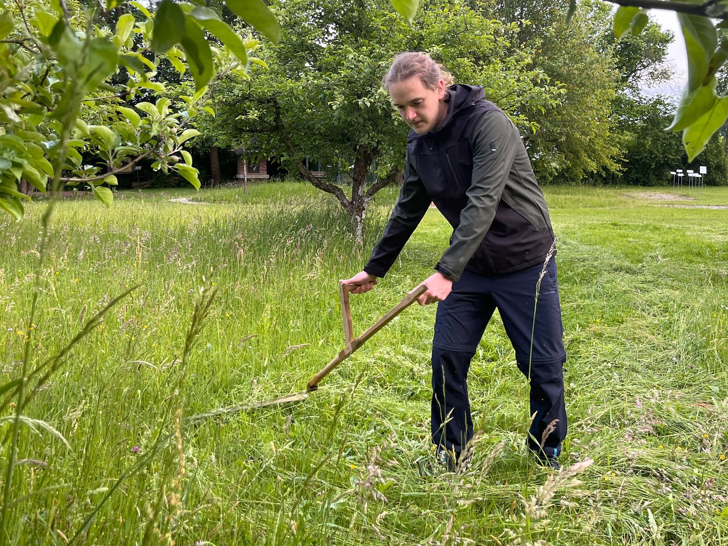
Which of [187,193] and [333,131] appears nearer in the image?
[333,131]

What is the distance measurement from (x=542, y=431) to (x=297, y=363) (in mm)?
1743

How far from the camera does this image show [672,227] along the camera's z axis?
42.6 feet

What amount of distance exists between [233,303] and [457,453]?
2.71 m

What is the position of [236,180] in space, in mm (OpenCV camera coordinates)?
(-6163, -4486, 29487)

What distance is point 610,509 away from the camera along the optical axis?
2306 millimetres

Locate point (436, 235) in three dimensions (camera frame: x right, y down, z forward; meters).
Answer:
(1.42, -0.73, 11.52)

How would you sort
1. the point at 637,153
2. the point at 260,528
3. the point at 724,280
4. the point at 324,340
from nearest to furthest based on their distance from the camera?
the point at 260,528 < the point at 324,340 < the point at 724,280 < the point at 637,153

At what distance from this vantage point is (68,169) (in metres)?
2.38

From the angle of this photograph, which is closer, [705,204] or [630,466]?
[630,466]

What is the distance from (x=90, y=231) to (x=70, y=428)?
682 centimetres

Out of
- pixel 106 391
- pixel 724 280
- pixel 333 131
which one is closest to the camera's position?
pixel 106 391

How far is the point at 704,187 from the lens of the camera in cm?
3502

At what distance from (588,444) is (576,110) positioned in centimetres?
2341

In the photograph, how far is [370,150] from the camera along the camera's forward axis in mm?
7880

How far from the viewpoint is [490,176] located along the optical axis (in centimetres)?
237

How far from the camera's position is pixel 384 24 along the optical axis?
26.0ft

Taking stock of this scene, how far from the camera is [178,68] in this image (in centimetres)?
188

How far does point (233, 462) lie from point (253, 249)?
4908 mm

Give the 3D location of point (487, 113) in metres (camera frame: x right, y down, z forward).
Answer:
(0.53, -0.68, 2.51)

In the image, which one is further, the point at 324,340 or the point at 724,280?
the point at 724,280

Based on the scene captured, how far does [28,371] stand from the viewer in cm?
276

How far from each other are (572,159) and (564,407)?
25547 mm
